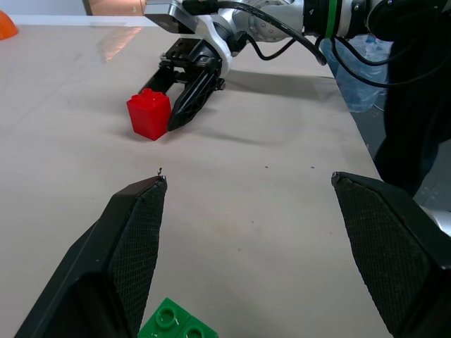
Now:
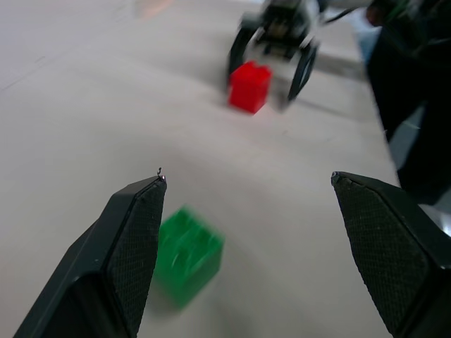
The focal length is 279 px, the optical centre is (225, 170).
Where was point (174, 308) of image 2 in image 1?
out of view
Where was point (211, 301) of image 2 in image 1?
out of view
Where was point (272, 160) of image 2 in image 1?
[255, 195]
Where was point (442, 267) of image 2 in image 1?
on the gripper
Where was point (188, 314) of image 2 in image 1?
out of view
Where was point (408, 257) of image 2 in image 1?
on the gripper
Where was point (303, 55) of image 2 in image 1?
moved
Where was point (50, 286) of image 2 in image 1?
on the gripper
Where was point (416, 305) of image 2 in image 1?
on the gripper
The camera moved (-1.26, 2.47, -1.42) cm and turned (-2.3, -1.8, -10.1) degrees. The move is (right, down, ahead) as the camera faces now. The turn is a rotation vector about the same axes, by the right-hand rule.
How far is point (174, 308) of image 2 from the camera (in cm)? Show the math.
Same point in image 1: out of view, so can't triangulate
Depth by eye ≈ 15.4 cm
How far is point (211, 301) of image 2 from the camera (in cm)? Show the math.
Same point in image 1: out of view, so can't triangulate
Depth by eye ≈ 15.7 cm
